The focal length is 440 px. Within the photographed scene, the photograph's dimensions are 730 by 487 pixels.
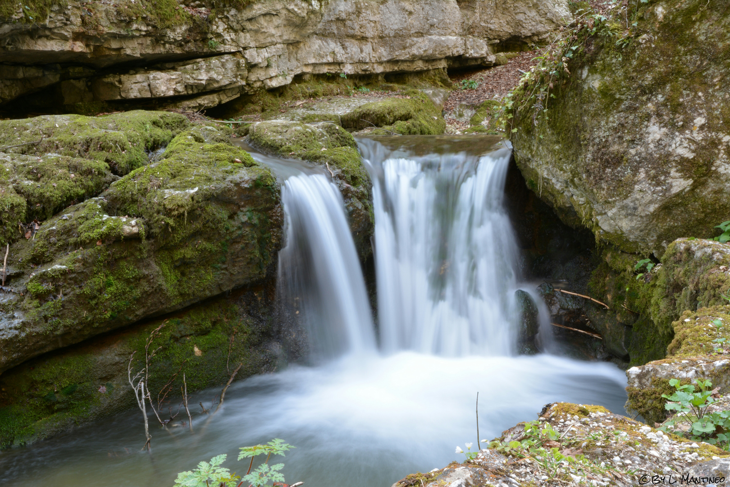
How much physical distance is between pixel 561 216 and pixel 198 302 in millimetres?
4778

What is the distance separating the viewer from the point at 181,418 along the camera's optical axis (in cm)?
446

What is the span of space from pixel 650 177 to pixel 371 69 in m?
9.51

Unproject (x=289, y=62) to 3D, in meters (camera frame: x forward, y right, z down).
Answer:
(10.79, -1.87, -4.46)

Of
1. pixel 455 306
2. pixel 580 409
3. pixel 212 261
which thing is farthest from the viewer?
pixel 455 306

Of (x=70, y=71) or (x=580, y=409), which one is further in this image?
(x=70, y=71)

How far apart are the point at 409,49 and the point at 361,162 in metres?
7.98

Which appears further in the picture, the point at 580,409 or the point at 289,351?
the point at 289,351

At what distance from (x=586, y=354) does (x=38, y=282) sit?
20.2ft

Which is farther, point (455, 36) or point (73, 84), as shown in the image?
point (455, 36)

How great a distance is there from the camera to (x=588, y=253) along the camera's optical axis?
6.14 m

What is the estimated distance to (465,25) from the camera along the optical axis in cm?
1408

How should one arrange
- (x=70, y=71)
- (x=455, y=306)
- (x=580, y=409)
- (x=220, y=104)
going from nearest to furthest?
1. (x=580, y=409)
2. (x=455, y=306)
3. (x=70, y=71)
4. (x=220, y=104)

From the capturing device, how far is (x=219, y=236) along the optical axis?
4.76 metres

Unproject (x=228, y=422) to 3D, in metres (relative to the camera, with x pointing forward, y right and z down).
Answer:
(4.43, -1.38, 1.81)

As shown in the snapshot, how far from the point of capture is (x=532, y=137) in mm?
5523

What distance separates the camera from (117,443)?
4023mm

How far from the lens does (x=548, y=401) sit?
4715 millimetres

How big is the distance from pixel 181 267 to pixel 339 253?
6.39ft

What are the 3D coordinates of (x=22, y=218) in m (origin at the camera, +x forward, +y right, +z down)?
(4.06, -3.17, -0.24)

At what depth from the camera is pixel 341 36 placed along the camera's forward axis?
38.5 feet

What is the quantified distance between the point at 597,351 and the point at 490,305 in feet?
4.73

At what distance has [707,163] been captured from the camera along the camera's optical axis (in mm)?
4395
